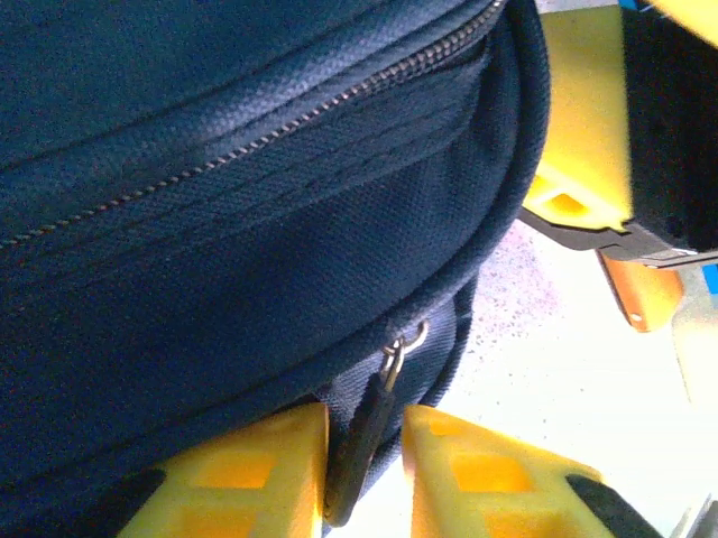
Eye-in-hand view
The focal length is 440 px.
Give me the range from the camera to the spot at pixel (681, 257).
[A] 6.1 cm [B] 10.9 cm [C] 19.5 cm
[B] 10.9 cm
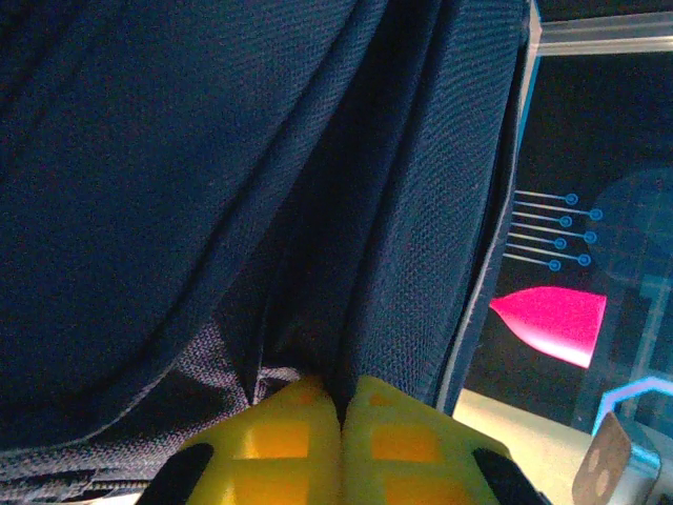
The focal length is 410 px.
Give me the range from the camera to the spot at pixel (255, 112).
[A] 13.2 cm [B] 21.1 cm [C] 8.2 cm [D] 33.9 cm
[C] 8.2 cm
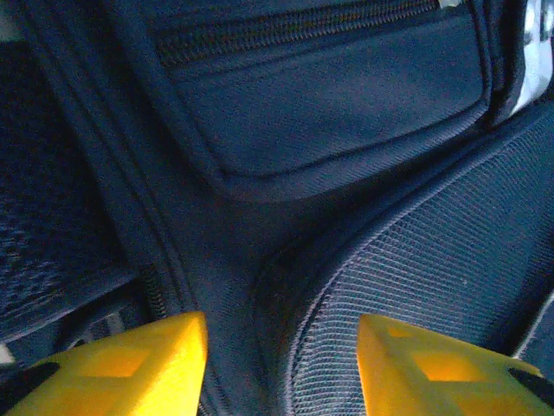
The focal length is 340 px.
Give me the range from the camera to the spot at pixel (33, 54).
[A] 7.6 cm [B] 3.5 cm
[A] 7.6 cm
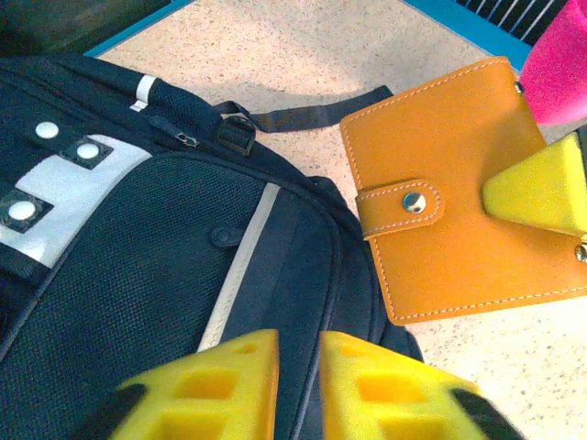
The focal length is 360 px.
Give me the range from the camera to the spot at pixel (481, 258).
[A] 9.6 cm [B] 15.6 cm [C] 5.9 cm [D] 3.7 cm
[B] 15.6 cm
